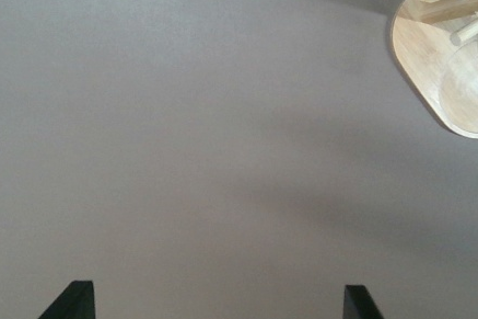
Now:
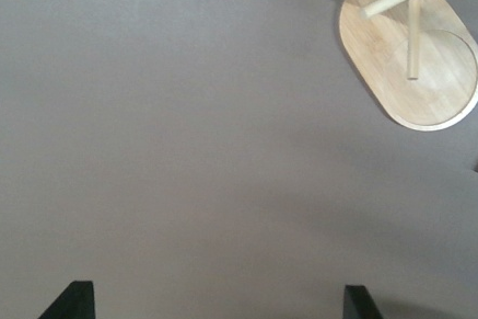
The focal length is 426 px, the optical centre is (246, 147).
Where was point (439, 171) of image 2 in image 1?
out of view
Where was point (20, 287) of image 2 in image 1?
hidden
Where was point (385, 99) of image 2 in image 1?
[441, 109]
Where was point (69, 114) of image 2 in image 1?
[126, 142]
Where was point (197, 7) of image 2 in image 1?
[249, 29]
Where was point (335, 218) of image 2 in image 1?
[394, 230]
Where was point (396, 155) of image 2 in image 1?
[453, 163]
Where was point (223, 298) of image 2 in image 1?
[285, 315]
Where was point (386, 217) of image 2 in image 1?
[445, 226]
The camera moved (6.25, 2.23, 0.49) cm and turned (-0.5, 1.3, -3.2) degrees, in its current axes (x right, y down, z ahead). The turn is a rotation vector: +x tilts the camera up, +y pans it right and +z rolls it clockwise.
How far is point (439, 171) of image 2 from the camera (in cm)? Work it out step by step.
Match in image 1: out of view, so can't triangulate
Depth by eye ≈ 57.2 cm
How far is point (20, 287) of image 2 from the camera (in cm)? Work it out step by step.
Match in image 1: hidden, so can't triangulate
Depth by eye ≈ 62.3 cm
